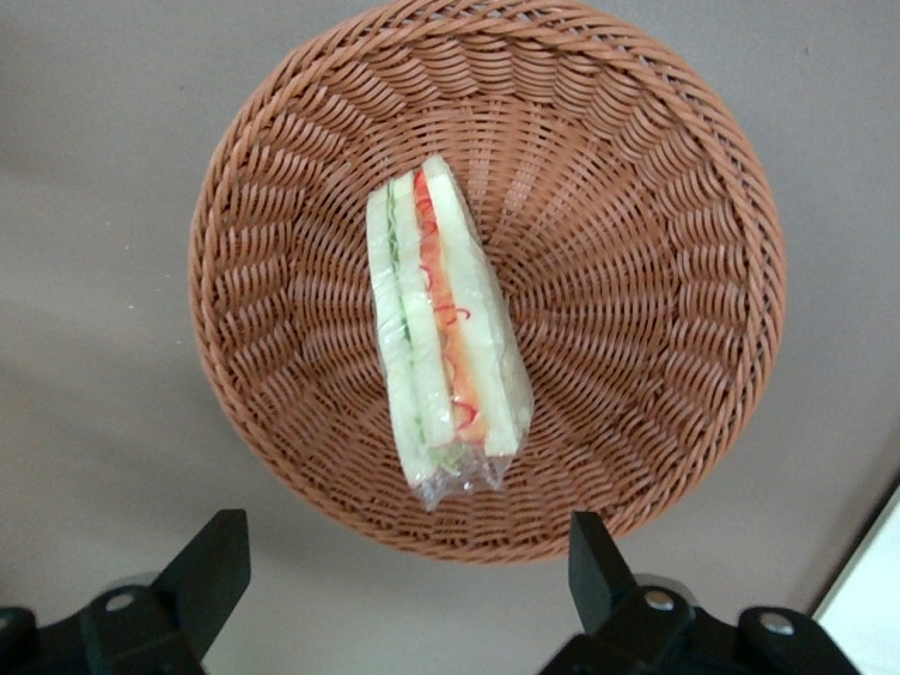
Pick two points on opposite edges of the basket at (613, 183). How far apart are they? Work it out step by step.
Real size: about 28.6 cm
Edge pixels: (190, 281), (783, 281)
Apparent size = 783 - 190 = 593 px
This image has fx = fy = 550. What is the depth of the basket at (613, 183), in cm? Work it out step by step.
Depth = focal length * real size / apparent size = 550 * 28.6 / 593 = 26.5 cm
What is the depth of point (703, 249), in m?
0.27
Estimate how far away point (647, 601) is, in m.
0.10
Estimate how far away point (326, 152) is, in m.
0.28
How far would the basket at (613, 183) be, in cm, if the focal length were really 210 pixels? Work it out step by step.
Depth = focal length * real size / apparent size = 210 * 28.6 / 593 = 10.1 cm
